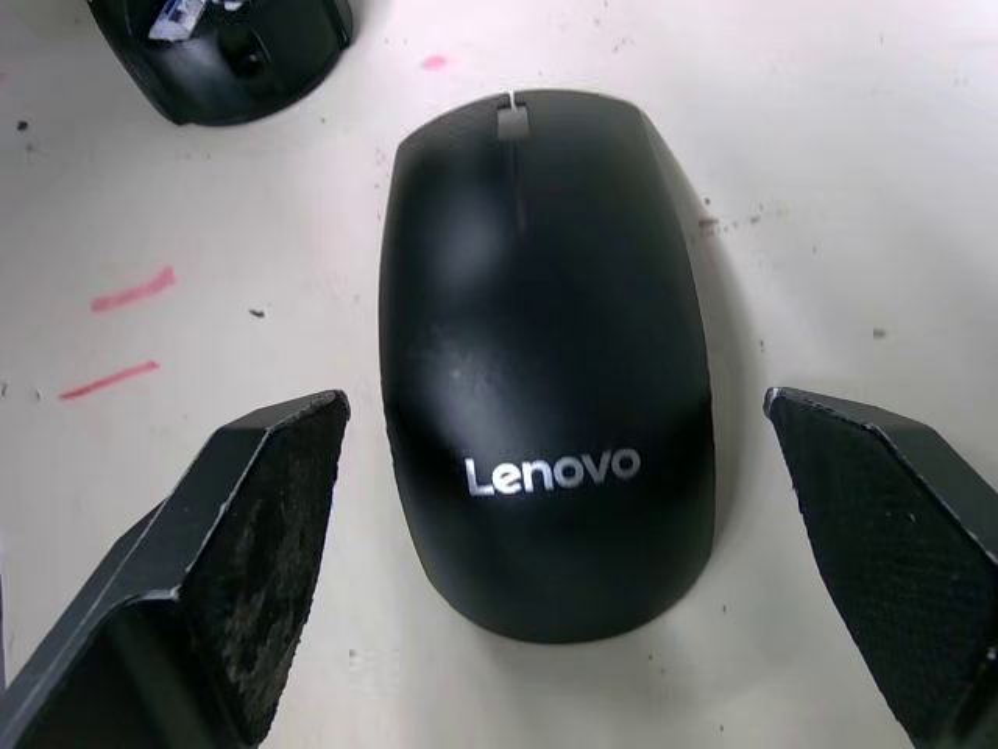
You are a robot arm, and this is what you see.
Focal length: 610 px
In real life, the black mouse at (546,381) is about 4.4 inches long.
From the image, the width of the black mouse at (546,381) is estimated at 2.3 inches.
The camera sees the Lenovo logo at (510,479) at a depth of 3.7 inches.
